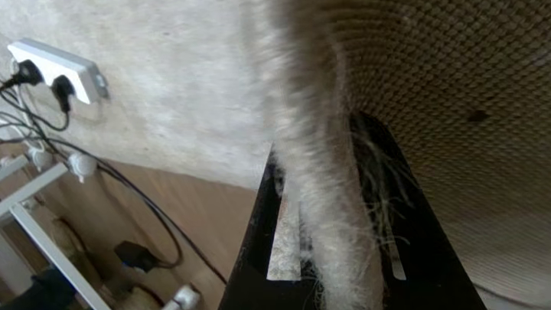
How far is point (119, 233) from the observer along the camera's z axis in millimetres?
1194

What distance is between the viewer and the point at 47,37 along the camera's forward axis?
758 millimetres

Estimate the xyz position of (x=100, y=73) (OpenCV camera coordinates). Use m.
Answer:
(-0.250, -0.116, 0.716)

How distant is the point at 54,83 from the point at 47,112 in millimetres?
247

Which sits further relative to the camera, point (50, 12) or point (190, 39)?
point (50, 12)

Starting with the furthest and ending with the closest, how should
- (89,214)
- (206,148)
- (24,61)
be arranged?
1. (89,214)
2. (24,61)
3. (206,148)

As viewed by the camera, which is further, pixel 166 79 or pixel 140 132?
pixel 140 132

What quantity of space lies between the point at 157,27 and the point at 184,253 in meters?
0.537

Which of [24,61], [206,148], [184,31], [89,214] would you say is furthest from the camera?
[89,214]

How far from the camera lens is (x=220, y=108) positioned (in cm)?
57.3

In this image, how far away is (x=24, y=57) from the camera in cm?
77.9

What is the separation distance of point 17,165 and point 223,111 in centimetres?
74.4

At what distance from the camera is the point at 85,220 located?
133.2cm

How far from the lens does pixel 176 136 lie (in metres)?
0.685

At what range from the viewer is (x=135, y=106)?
0.714 meters

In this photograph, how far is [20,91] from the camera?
3.118 feet

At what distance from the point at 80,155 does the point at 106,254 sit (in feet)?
1.703

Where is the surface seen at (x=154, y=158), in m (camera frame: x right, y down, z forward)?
(-0.186, 0.005, 0.771)

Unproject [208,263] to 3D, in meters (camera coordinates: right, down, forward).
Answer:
(-0.123, 0.201, 0.922)

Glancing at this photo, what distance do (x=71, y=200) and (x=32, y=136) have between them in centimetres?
29.9

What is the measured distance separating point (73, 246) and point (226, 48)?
48.44 inches

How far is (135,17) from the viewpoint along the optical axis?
1.880ft

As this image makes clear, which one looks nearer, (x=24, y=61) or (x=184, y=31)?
(x=184, y=31)
